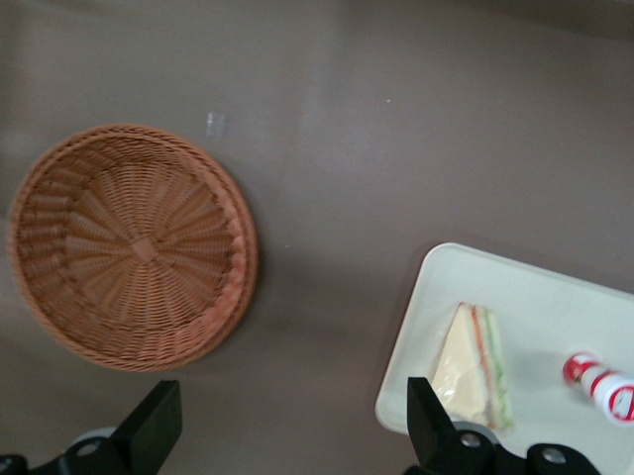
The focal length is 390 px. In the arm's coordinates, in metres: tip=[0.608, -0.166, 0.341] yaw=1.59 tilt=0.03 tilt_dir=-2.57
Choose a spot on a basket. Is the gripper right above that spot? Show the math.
Basket: pixel (130, 242)
Where the gripper would land: (313, 246)
Error right in the image ~ -0.239 m
Error up in the image ~ 0.009 m
Image right, in the arm's axes = (cos(yaw), sin(yaw)) = (cos(1.59), sin(1.59)) = (-0.019, 1.000)
Image up, in the arm's axes = (-sin(yaw), cos(yaw)) = (-1.000, -0.019)
Move = error right * image right + error up * image up = -0.239 * (-0.019, 1.000) + 0.009 * (-1.000, -0.019) = (-0.004, -0.239) m
New position = tip + move = (0.608, -0.166) + (-0.004, -0.239) = (0.604, -0.405) m
Length of the move = sqrt((-0.004)**2 + (-0.239)**2) = 0.239 m
Lined up (within 0.02 m)? 0.239 >= 0.02, so no
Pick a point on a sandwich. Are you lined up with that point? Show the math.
Sandwich: pixel (475, 367)
Where the gripper would land: (313, 246)
Error right in the image ~ 0.213 m
Error up in the image ~ -0.163 m
Image right, in the arm's axes = (cos(yaw), sin(yaw)) = (cos(1.59), sin(1.59)) = (-0.019, 1.000)
Image up, in the arm's axes = (-sin(yaw), cos(yaw)) = (-1.000, -0.019)
Move = error right * image right + error up * image up = 0.213 * (-0.019, 1.000) + (-0.163) * (-1.000, -0.019) = (0.159, 0.216) m
New position = tip + move = (0.608, -0.166) + (0.159, 0.216) = (0.767, 0.050) m
Length of the move = sqrt(0.159**2 + 0.216**2) = 0.268 m
Lined up (within 0.02 m)? 0.268 >= 0.02, so no
